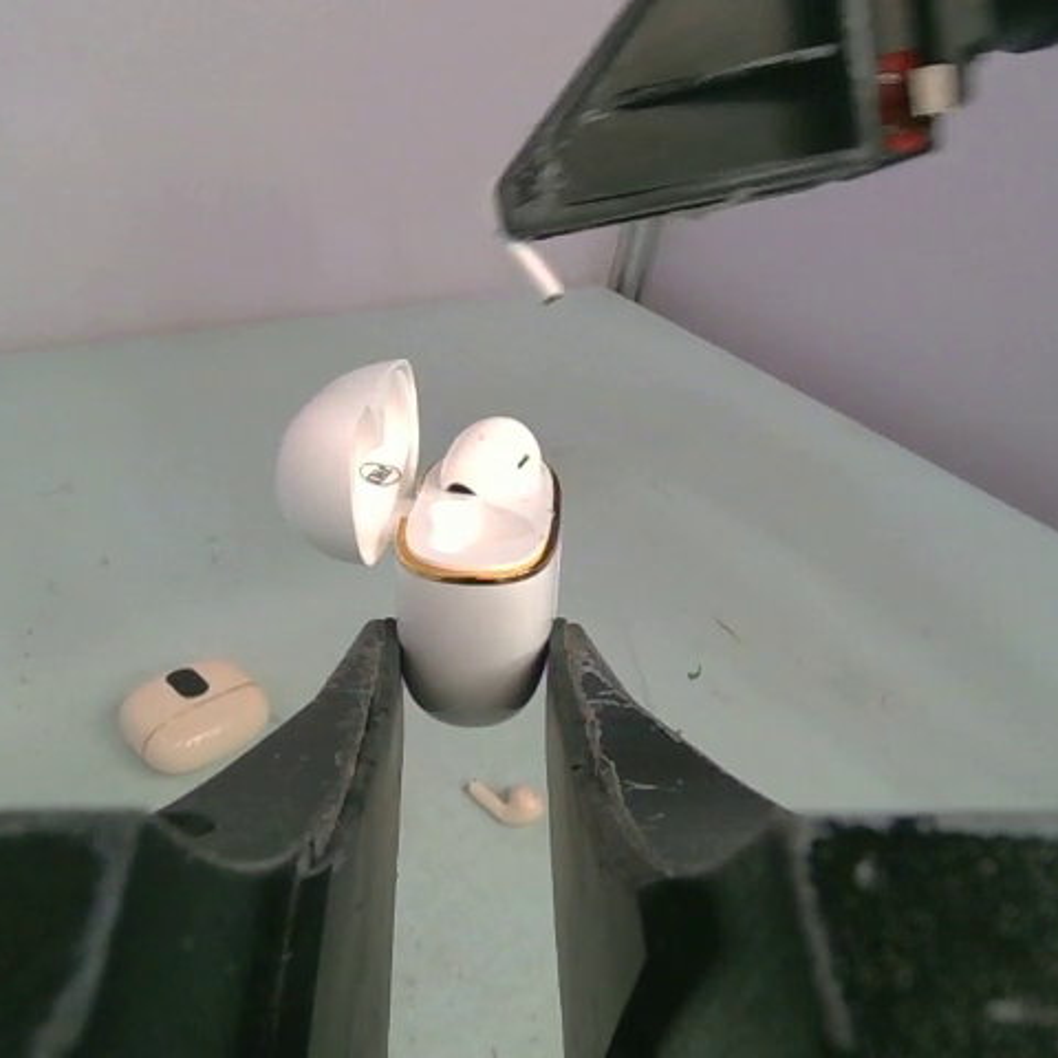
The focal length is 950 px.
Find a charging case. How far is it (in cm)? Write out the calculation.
Location: (373, 508)
Opposite edges: (338, 380), (541, 668)
Size in the image = √((541 - 338)² + (668 - 380)²) = 352 px
Real size ≈ 4.9 cm
Depth = focal length × real size / size in the image = 950 × 4.9 / 352 = 13.2 cm
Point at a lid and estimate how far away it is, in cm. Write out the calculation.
Location: (347, 446)
Opposite edges: (347, 373), (347, 560)
Size in the image = 560 - 373 = 187 px
Real size ≈ 2.7 cm
Depth = focal length × real size / size in the image = 950 × 2.7 / 187 = 13.7 cm
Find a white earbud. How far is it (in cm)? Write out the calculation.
Location: (490, 468)
Opposite edges: (444, 460), (543, 460)
Size in the image = 543 - 444 = 99 px
Real size ≈ 1.4 cm
Depth = focal length × real size / size in the image = 950 × 1.4 / 99 = 13.4 cm
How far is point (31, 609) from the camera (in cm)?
42.8
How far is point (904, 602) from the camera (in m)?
0.56
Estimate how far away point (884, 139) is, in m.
0.20
